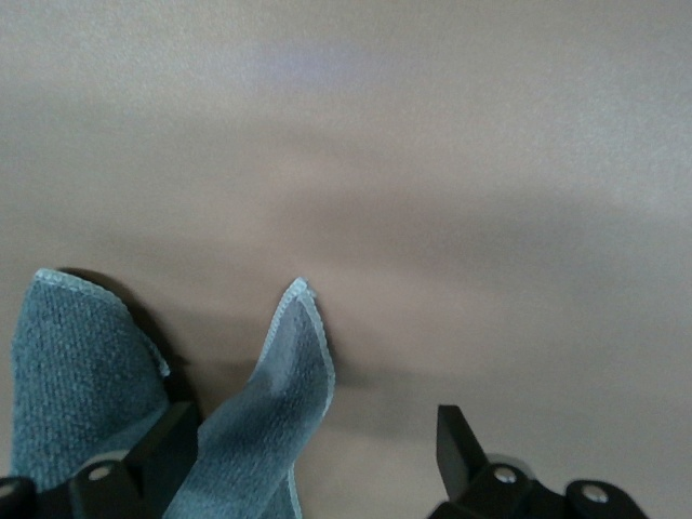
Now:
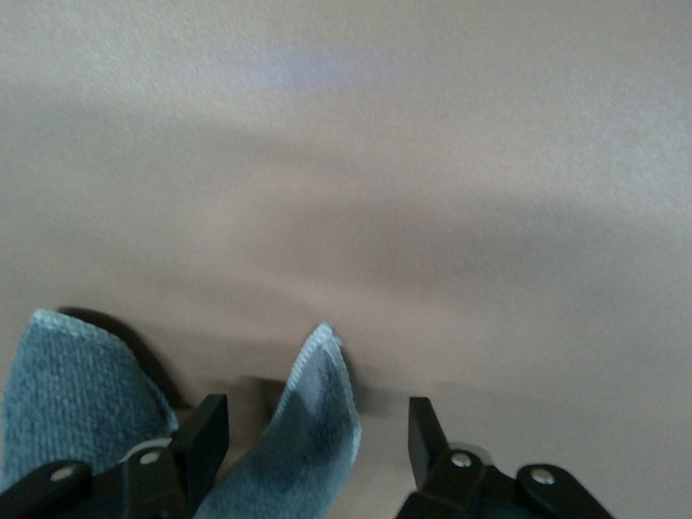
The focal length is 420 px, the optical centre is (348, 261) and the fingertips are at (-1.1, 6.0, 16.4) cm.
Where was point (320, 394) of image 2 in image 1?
[295, 339]
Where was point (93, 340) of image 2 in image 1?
[90, 294]
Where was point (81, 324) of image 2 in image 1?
[79, 281]
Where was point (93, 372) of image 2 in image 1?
[91, 322]
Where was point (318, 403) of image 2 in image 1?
[293, 347]
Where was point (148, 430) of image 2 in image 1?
[142, 374]
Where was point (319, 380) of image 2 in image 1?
[295, 327]
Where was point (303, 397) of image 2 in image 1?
[280, 342]
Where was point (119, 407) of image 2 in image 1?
[115, 352]
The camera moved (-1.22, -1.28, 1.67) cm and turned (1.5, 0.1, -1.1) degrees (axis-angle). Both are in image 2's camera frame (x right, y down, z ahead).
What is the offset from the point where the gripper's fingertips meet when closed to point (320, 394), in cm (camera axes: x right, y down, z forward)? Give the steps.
In image 1: (295, 339)
Lens distortion: small
Corrected for the turn = (295, 339) rotated by (-1.5, -0.1, 1.1) degrees = (292, 349)
Shift in y = 349 - 394 = -45 px
Pixels from centre = 349 - 261 = 88 px
Depth = (focal length * move down - pixels from centre * move ahead) / shift = (420 * (-1.28) - 88 * 1.67) / (-45) = (-537.6 - 146.96) / (-45) = -684.56 / (-45) = 15.2 cm
Right of the camera = (x - centre x) * depth / focal length = (320 - 348) * 15.2 / 420 = -1.0 cm
Down from the camera = (y - centre y) * depth / focal length = (394 - 261) * 15.2 / 420 = 4.8 cm
Offset = (right, down, depth) - fingertips = (-1.0, 4.8, 15.2) - (-1.1, 6.0, 16.4) = (0.1, -1.2, -1.2) cm
Would closing now pinch that exact spot? maybe
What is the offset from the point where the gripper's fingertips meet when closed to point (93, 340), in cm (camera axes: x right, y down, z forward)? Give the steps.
In image 1: (90, 294)
Lens distortion: small
Corrected for the turn = (90, 294) rotated by (-1.5, -0.1, 1.1) degrees = (88, 300)
Shift in y = 300 - 340 = -40 px
Pixels from centre = 300 - 261 = 39 px
Depth = (focal length * move down - pixels from centre * move ahead) / shift = (420 * (-1.28) - 39 * 1.67) / (-40) = (-537.6 - 65.13) / (-40) = -602.73 / (-40) = 15.1 cm
Right of the camera = (x - centre x) * depth / focal length = (93 - 348) * 15.1 / 420 = -9.2 cm
Down from the camera = (y - centre y) * depth / focal length = (340 - 261) * 15.1 / 420 = 2.8 cm
Offset = (right, down, depth) - fingertips = (-9.2, 2.8, 15.1) - (-1.1, 6.0, 16.4) = (-8.1, -3.2, -1.3) cm
Would closing now pinch that exact spot? no
